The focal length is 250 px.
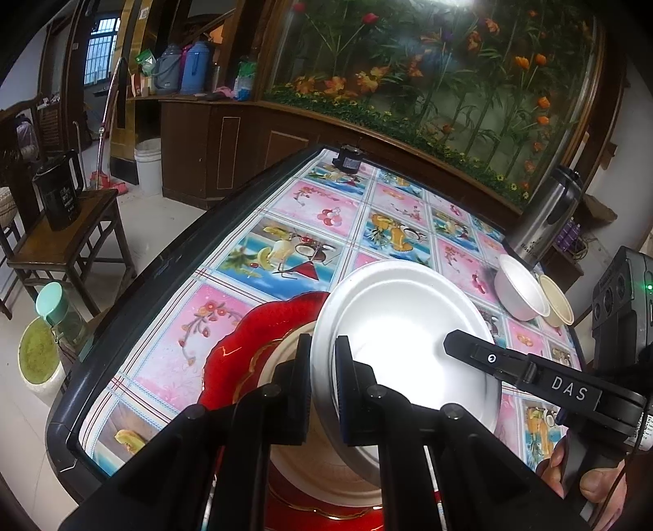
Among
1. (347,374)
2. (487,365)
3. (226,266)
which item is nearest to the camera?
(347,374)

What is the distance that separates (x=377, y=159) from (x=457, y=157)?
44.1 cm

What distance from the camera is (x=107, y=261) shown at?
32.99 inches

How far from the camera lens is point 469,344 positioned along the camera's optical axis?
14.2 centimetres

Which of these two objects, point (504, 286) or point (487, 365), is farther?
point (504, 286)

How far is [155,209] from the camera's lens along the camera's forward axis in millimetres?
1271

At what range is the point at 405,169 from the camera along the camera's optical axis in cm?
117.1

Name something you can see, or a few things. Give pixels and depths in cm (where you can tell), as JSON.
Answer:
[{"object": "red scalloped plate", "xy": [261, 339], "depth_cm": 16.3}, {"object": "tabletop", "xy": [285, 228], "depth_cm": 31.5}, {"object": "cream plate", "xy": [284, 355]}, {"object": "white plate", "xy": [403, 322], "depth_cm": 16.5}, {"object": "steel flask", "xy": [547, 217]}]

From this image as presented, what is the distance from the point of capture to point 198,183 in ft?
4.227

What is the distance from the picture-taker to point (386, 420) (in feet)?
0.208

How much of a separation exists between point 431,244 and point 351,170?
0.792 feet

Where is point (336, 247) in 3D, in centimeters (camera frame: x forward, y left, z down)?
(31.9, -1.6, -3.7)

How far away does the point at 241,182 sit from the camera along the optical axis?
141.9cm

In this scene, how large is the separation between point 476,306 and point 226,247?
347 mm

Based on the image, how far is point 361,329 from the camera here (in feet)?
0.499

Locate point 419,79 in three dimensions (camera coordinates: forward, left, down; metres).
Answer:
(0.911, -0.488, -0.996)

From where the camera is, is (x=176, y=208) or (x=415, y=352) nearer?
(x=415, y=352)

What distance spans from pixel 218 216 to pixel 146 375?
0.213 m
